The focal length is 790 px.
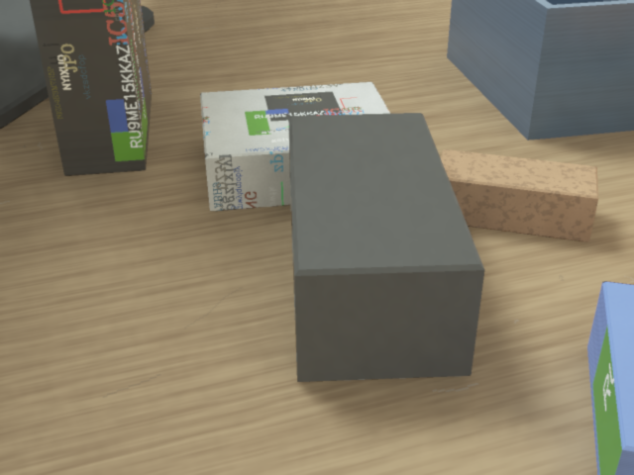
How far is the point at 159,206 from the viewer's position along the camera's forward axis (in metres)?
0.344

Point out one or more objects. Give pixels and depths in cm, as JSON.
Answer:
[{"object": "block", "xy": [378, 252], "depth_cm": 23.3}]

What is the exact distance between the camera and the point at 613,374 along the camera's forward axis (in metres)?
0.211

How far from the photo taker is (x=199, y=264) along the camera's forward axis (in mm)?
305

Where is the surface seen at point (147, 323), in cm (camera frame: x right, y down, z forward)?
(-5.9, 3.0, 27.5)

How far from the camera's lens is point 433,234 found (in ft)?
0.794

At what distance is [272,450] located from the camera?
0.740 feet

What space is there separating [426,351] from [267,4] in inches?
16.71

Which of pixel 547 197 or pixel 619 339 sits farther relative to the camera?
pixel 547 197

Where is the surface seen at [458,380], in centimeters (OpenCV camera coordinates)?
(4.5, 4.5, 25.0)

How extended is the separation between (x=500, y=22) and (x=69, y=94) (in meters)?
0.222

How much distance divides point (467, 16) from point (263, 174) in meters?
0.197

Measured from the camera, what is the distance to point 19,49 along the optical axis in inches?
19.20

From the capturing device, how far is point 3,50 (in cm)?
48.6

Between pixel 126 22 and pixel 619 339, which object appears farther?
pixel 126 22

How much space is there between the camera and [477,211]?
32.2 centimetres

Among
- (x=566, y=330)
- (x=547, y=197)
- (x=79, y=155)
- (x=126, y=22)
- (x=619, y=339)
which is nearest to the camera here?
(x=619, y=339)

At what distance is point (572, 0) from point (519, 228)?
0.236m
